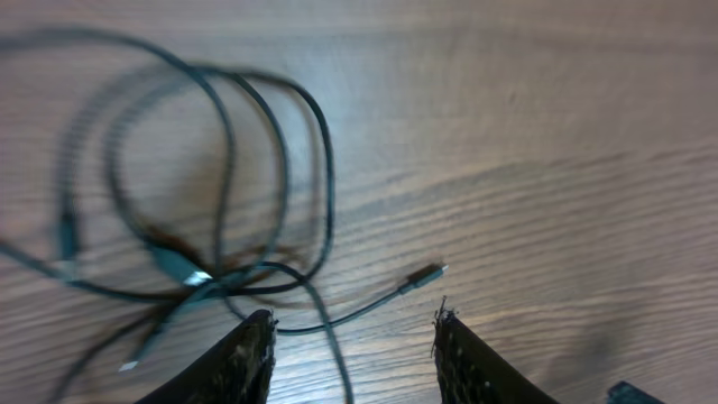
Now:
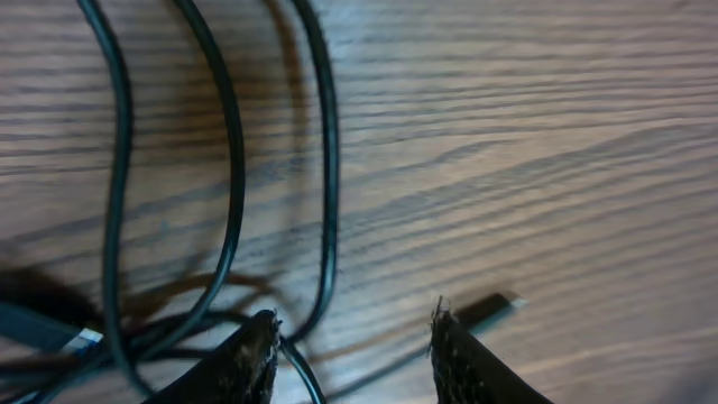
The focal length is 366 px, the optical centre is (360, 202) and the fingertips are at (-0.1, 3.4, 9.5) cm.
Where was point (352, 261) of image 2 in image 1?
[342, 240]
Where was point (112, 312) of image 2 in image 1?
[215, 265]
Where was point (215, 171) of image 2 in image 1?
[271, 187]
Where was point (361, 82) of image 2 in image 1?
[344, 142]
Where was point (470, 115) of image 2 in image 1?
[403, 156]
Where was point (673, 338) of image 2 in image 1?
[569, 304]
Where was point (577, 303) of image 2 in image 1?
[490, 274]
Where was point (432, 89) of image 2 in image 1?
[380, 144]
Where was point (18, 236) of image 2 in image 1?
[173, 219]
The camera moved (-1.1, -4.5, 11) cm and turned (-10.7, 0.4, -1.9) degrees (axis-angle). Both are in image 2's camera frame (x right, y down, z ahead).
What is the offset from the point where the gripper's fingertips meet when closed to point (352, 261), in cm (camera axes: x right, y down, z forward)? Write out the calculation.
Match in image 1: (342, 240)
Lens distortion: small
Corrected for the turn = (342, 240) rotated by (10.7, -0.4, 1.9) degrees = (339, 171)
Disparity in y = 171 - 261 = -90 px
Pixels from centre = 171 - 202 = -31 px
Depth = (focal length × move down - pixels from centre × move ahead) / disparity = (366 × (-4.5) - (-31) × 11) / (-90) = (-1647 - (-341)) / (-90) = -1306 / (-90) = 14.5 cm
Right of the camera = (x - centre x) × depth / focal length = (352 - 360) × 14.5 / 366 = -0.3 cm
Down from the camera = (y - centre y) × depth / focal length = (261 - 202) × 14.5 / 366 = 2.3 cm
Offset = (right, down, depth) - fingertips = (-0.3, 2.3, 14.5) - (-0.1, 3.4, 9.5) = (-0.2, -1.1, 5.0) cm
Between the fingers? no
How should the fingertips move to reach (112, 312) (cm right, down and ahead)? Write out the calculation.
Match in image 1: (215, 265)
Lens distortion: small
Corrected for the turn = (215, 265) rotated by (10.7, -0.4, 1.9) degrees = (213, 191)
Disparity in y = 191 - 312 = -121 px
Pixels from centre = 191 - 202 = -11 px
Depth = (focal length × move down - pixels from centre × move ahead) / disparity = (366 × (-4.5) - (-11) × 11) / (-121) = (-1647 - (-121)) / (-121) = -1526 / (-121) = 12.6 cm
Right of the camera = (x - centre x) × depth / focal length = (112 - 360) × 12.6 / 366 = -8.5 cm
Down from the camera = (y - centre y) × depth / focal length = (312 - 202) × 12.6 / 366 = 3.8 cm
Offset = (right, down, depth) - fingertips = (-8.5, 3.8, 12.6) - (-0.1, 3.4, 9.5) = (-8.4, 0.4, 3.1) cm
Between the fingers? no
